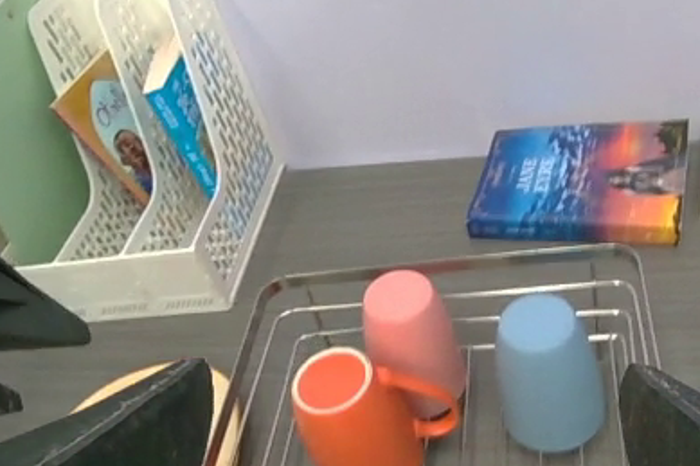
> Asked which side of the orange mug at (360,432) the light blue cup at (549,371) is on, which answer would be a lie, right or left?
Left.
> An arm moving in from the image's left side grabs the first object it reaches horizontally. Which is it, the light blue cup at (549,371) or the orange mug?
The orange mug.
